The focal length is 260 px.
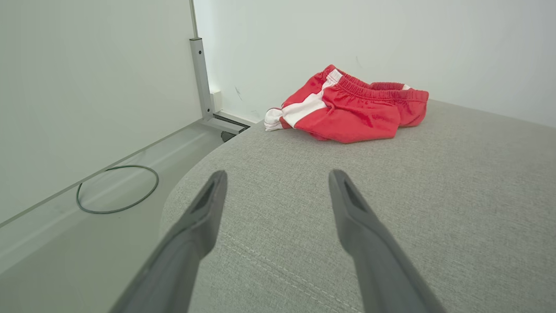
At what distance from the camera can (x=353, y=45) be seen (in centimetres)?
72.2

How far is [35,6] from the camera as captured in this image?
516mm

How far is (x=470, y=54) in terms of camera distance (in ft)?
1.93

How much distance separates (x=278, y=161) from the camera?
32.7cm

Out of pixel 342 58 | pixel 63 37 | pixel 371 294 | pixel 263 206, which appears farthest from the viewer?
pixel 342 58

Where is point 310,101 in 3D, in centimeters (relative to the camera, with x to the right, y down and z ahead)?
(4.8, -8.0, 37.4)

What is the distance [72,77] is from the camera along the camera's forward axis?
2.006ft

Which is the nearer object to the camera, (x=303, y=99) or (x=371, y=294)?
(x=371, y=294)

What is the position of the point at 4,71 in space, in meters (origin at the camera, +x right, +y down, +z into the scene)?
(-0.573, -0.179, 0.496)

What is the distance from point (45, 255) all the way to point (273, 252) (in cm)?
67.9

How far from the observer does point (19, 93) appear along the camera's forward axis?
52.5 centimetres

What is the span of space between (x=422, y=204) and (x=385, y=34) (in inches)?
22.45

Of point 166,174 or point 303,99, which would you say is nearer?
point 303,99

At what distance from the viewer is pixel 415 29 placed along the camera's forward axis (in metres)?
0.63

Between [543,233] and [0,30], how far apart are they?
906 mm

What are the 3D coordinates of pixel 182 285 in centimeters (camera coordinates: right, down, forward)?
(-2.6, 3.5, 6.5)

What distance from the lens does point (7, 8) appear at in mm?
477

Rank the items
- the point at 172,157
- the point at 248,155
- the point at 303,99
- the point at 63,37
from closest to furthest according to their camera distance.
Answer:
the point at 248,155 < the point at 303,99 < the point at 63,37 < the point at 172,157

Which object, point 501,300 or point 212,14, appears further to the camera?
point 212,14

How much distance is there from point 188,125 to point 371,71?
27.05 inches

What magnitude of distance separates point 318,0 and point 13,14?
714mm

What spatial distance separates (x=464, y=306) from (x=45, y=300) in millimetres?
727

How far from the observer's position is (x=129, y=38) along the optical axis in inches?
28.18
